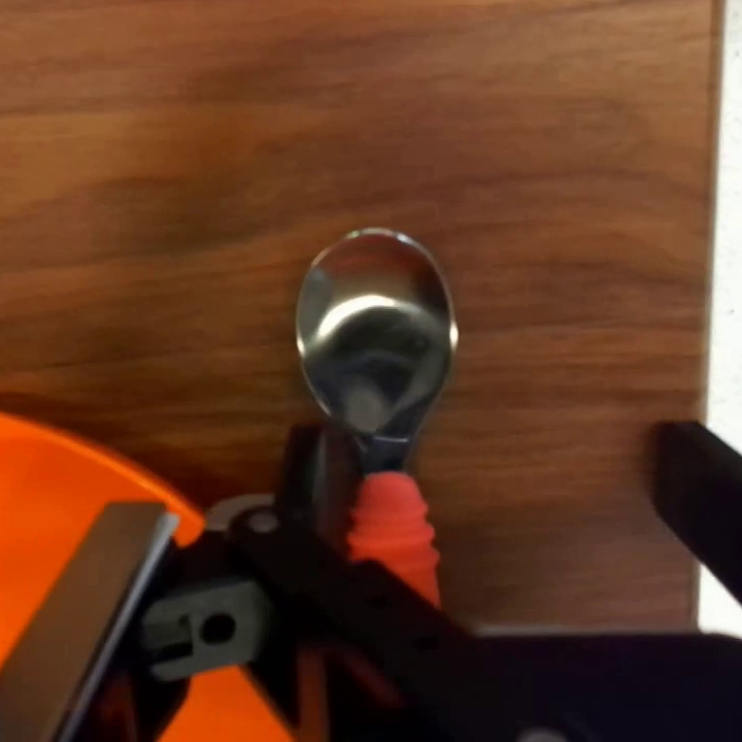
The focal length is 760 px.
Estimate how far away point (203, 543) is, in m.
0.121
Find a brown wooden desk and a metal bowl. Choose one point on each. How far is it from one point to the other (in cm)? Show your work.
Brown wooden desk: pixel (574, 205), depth ≈ 14.9 cm
Metal bowl: pixel (376, 330), depth ≈ 15.0 cm
Difference across the image ≈ 4.6 cm
Depth difference = 15.0 − 14.9 = 0.1 cm
Distance = √(difference across the image² + depth difference²) = √(4.6² + 0.1²) = 4.6 cm
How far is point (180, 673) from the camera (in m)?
0.114
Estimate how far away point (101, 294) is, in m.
0.155
